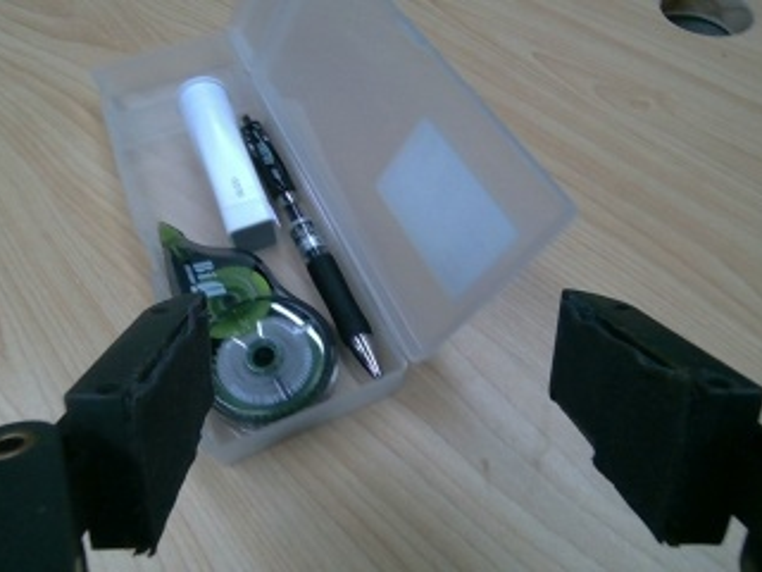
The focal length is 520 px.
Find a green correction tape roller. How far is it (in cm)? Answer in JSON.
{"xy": [248, 332], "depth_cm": 18.2}
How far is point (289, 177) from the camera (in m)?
0.23
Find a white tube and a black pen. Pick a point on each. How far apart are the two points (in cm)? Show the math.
White tube: pixel (217, 153), depth ≈ 22.2 cm
Black pen: pixel (310, 244), depth ≈ 20.8 cm
Offset in the image plane ≈ 5.7 cm
Depth offset = 22.2 − 20.8 = 1.4 cm
Distance = √(offset in the image plane² + depth offset²) = √(5.7² + 1.4²) = 5.9 cm
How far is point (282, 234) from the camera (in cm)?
22.4
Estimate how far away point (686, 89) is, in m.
0.26
